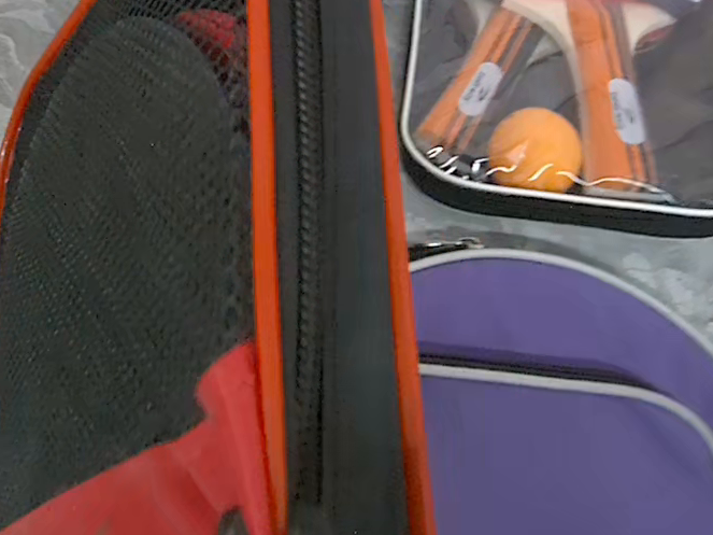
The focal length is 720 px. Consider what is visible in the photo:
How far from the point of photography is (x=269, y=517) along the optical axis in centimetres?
8.6

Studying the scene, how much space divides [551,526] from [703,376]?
8.8cm

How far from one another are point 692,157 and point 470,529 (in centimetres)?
17.3

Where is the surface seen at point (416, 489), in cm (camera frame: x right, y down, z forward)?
(0.7, 2.5, 9.8)

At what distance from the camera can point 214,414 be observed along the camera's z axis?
99 mm

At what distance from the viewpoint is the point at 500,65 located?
342 millimetres

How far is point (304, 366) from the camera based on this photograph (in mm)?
93

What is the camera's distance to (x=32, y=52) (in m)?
0.36

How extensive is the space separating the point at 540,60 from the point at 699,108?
7.2cm

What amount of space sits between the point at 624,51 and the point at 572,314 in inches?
4.82

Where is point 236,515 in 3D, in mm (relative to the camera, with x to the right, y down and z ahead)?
(-15, 26, 89)

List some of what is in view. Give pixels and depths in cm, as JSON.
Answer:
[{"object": "purple case", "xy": [574, 453], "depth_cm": 30.0}]

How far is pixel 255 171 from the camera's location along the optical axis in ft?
0.32

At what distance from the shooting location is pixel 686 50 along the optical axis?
1.146 ft

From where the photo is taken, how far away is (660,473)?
0.30m
